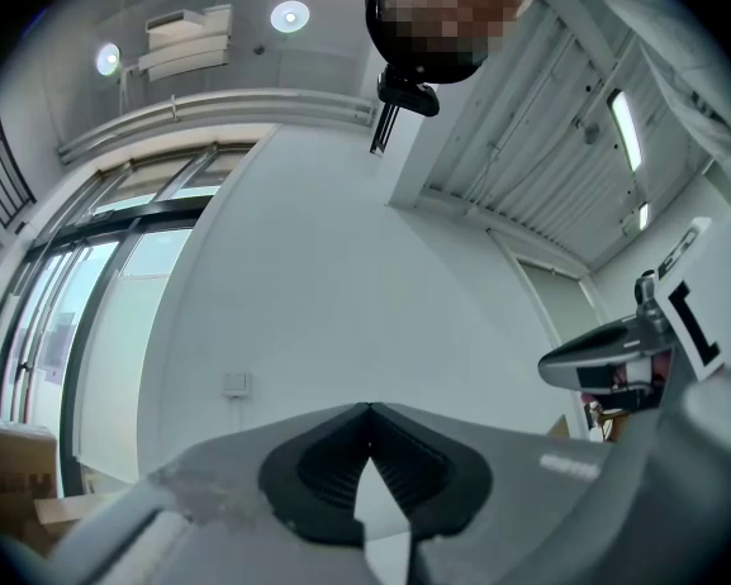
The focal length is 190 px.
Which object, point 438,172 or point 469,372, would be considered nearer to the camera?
point 469,372

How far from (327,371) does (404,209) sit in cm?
126.2

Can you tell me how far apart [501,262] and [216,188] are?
2.73 metres

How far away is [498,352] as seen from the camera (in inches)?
33.90

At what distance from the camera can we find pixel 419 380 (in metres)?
0.67

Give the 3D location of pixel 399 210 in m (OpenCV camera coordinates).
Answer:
(0.251, -0.604, 1.351)

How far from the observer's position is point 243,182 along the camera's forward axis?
3.626 feet

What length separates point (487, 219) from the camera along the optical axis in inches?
64.06

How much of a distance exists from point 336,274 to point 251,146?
312.1 centimetres

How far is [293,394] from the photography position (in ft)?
1.76

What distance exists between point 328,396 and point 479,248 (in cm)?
152.2

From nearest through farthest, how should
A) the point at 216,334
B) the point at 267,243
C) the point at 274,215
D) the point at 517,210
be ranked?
the point at 216,334, the point at 267,243, the point at 274,215, the point at 517,210

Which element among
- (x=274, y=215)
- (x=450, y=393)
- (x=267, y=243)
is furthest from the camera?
(x=274, y=215)

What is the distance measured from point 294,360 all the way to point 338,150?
2.21m

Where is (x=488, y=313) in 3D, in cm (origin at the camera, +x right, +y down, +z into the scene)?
(71.9, 11.4, 100.5)

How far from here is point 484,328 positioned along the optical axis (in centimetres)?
92.5

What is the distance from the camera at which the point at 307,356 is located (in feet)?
2.03

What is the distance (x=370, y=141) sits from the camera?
2.46 m

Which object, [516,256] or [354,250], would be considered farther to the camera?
[516,256]

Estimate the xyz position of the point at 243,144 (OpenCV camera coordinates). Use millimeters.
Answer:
(-1859, -2324, 2291)

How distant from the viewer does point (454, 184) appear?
4.947ft

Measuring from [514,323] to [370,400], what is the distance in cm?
105.9
